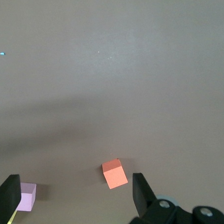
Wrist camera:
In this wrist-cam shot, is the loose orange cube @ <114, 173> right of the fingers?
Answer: yes
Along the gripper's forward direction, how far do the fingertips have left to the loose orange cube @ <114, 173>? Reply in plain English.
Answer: For the fingertips to be even with the loose orange cube @ <114, 173>, the arm must advance 395 mm.
